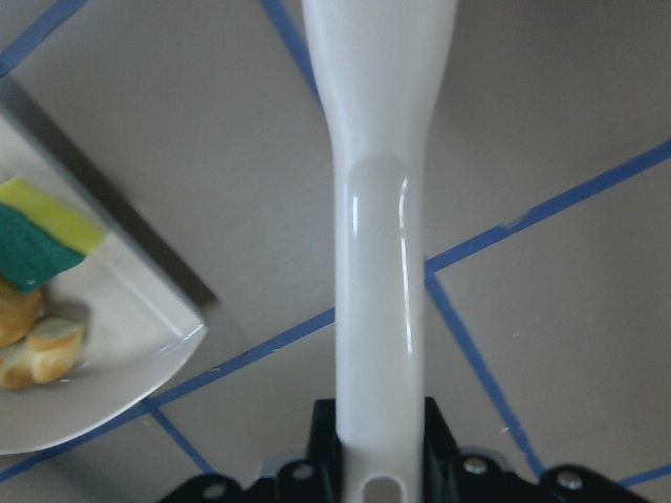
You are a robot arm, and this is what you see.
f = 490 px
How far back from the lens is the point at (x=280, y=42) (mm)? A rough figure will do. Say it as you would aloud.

Two hundred sixty millimetres

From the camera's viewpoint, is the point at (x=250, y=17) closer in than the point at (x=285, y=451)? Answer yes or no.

Yes

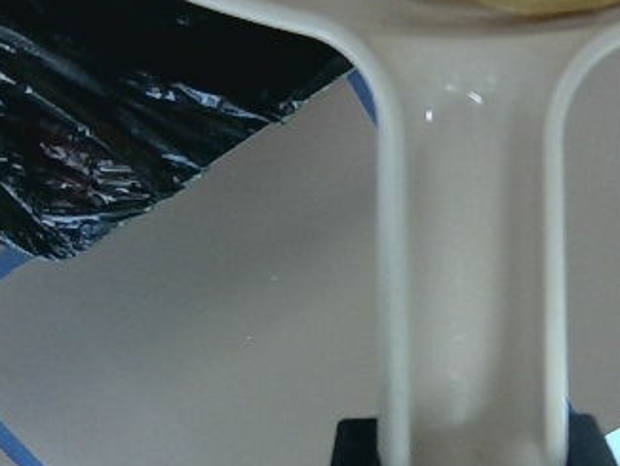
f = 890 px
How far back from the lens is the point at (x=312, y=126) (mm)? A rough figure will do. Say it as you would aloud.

Three hundred eighty-six millimetres

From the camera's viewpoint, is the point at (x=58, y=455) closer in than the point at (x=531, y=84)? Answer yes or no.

No

